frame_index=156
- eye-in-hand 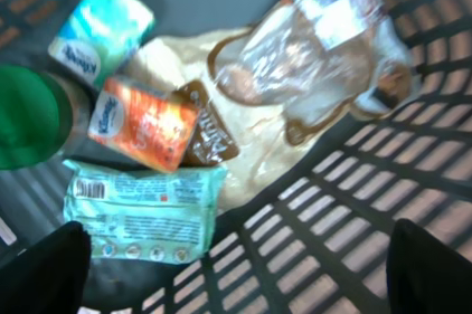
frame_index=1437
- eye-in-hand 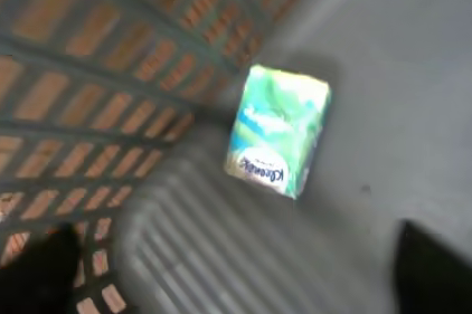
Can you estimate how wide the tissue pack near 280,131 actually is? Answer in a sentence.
To fit around the tissue pack near 280,131, the fingers should spread 2.1 inches.
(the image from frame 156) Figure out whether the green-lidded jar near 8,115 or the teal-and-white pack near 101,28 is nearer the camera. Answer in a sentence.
Between the green-lidded jar near 8,115 and the teal-and-white pack near 101,28, the nearer to the camera turns out to be the green-lidded jar.
